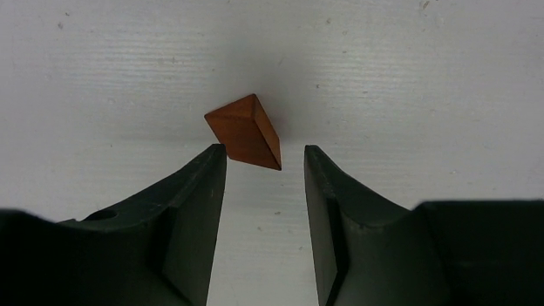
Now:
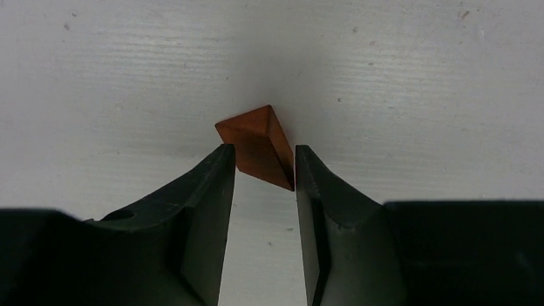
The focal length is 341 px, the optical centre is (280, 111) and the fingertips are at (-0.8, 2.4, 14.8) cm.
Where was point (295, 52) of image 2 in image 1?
[275, 43]
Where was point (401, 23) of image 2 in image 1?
[369, 14]
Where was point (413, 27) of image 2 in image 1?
[380, 17]
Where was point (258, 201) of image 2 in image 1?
[246, 187]
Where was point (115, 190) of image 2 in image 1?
[109, 183]
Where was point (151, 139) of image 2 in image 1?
[143, 131]
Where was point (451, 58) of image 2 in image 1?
[416, 45]
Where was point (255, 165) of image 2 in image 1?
[243, 150]
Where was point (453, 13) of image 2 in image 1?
[415, 3]
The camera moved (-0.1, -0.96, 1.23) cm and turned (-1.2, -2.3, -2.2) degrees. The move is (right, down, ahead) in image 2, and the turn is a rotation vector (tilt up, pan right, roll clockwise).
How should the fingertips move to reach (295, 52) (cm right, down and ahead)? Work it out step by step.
Same point in image 1: (275, 43)
Lens distortion: small
Corrected for the turn = (275, 43) rotated by (1.2, 2.3, 2.2) degrees = (291, 36)
Parallax in y = 36 - 52 = -16 px
Pixels from centre = 36 - 111 = -75 px
Depth = (focal length * move down - pixels from centre * move ahead) / parallax = (341 * (-0.96) - (-75) * 1.23) / (-16) = (-327.36 - (-92.25)) / (-16) = -235.11 / (-16) = 14.7 cm
Right of the camera = (x - centre x) * depth / focal length = (295 - 280) * 14.7 / 341 = 0.6 cm
Down from the camera = (y - centre y) * depth / focal length = (52 - 111) * 14.7 / 341 = -2.5 cm
Offset = (right, down, depth) - fingertips = (0.6, -2.5, 14.7) - (-0.8, 2.4, 14.8) = (1.4, -4.9, -0.1) cm
Between the fingers? no
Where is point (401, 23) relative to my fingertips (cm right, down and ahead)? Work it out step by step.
Same point in image 1: (369, 14)
Lens distortion: small
Corrected for the turn = (369, 14) rotated by (1.2, 2.3, 2.2) degrees = (388, 9)
Parallax in y = 9 - 23 = -14 px
Pixels from centre = 9 - 111 = -102 px
Depth = (focal length * move down - pixels from centre * move ahead) / parallax = (341 * (-0.96) - (-102) * 1.23) / (-14) = (-327.36 - (-125.46)) / (-14) = -201.9 / (-14) = 14.4 cm
Right of the camera = (x - centre x) * depth / focal length = (401 - 280) * 14.4 / 341 = 5.1 cm
Down from the camera = (y - centre y) * depth / focal length = (23 - 111) * 14.4 / 341 = -3.7 cm
Offset = (right, down, depth) - fingertips = (5.1, -3.7, 14.4) - (-0.8, 2.4, 14.8) = (5.9, -6.1, -0.4) cm
Between the fingers? no
